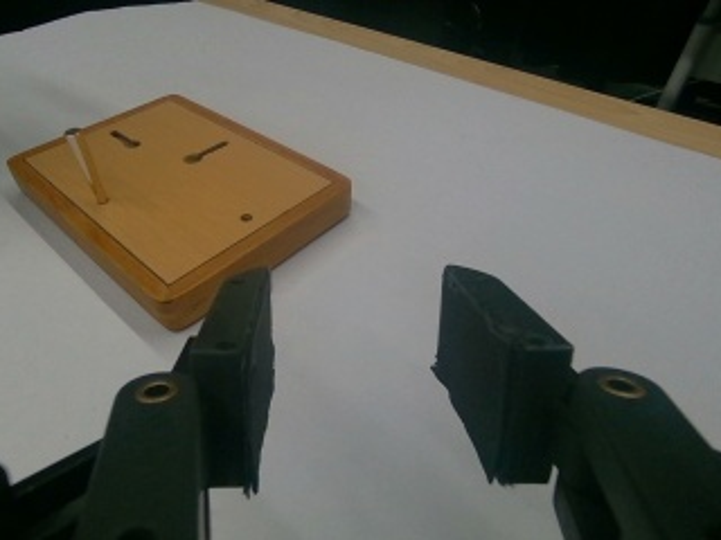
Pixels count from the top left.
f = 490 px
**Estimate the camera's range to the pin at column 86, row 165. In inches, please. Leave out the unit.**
9.2

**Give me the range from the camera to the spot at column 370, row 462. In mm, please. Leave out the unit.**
173

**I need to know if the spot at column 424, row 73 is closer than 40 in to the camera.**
yes

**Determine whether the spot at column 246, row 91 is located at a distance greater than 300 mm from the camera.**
yes

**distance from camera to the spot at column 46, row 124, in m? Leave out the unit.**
0.334

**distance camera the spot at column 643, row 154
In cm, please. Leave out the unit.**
33.2

